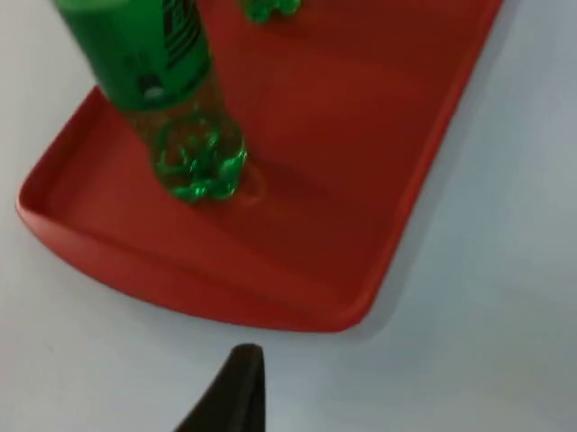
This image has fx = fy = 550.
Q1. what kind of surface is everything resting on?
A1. a plain, pale whitish-grey surface

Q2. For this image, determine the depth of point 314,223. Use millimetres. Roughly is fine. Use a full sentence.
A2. Looking through the camera, point 314,223 is about 347 millimeters away.

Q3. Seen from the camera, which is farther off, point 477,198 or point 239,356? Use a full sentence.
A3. Of point 477,198 and point 239,356, the more remote from the camera is point 477,198.

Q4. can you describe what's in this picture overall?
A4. a red tray sits on a pale surface, with a clear green bottle with a green label standing in it and part of another green item at the top edge. a dark, pointed shape, probably part of the gripper, pokes in from the bottom.

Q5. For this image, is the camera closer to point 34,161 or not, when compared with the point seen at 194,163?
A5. No.

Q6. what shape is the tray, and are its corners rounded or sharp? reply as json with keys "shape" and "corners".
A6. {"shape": "rectangular", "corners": "rounded"}

